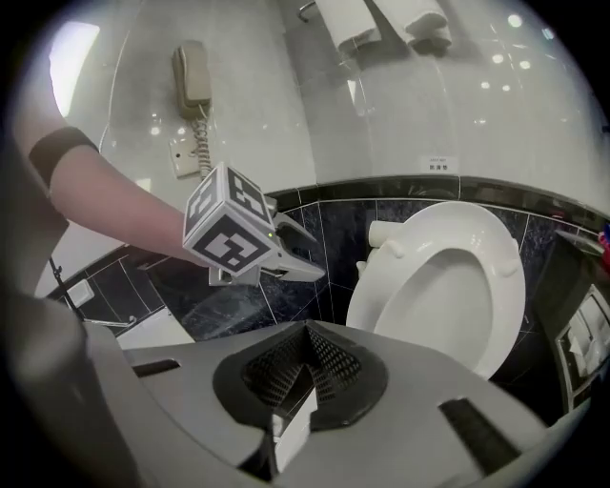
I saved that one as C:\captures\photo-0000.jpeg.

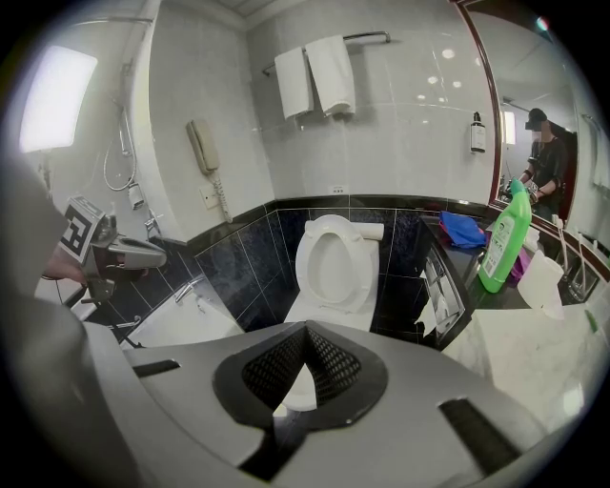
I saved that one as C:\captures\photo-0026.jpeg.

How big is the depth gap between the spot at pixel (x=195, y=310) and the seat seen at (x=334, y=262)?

17.2 centimetres.

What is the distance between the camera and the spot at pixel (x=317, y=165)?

67.3 centimetres.

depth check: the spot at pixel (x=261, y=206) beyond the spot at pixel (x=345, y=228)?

Yes.

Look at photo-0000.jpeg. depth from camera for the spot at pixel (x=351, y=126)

36.4 centimetres.

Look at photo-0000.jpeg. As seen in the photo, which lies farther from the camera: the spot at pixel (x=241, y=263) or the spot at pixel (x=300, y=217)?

The spot at pixel (x=300, y=217).

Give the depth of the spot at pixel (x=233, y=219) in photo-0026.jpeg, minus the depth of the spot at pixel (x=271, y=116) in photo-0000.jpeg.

28.4 centimetres.

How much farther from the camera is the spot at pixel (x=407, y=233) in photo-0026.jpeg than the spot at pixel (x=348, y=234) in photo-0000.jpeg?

10.8 centimetres.

